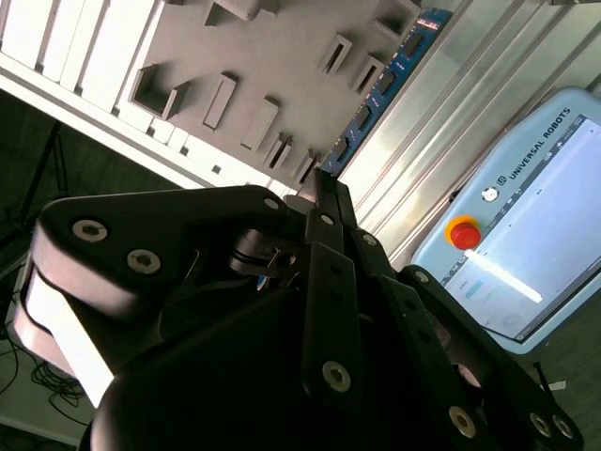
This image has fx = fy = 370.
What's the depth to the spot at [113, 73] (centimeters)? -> 36.9
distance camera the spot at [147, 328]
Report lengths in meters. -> 0.072
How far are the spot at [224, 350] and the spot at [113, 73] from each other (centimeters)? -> 38.9
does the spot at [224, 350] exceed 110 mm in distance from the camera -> no
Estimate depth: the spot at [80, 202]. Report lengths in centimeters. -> 7.7
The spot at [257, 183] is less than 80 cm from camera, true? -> yes
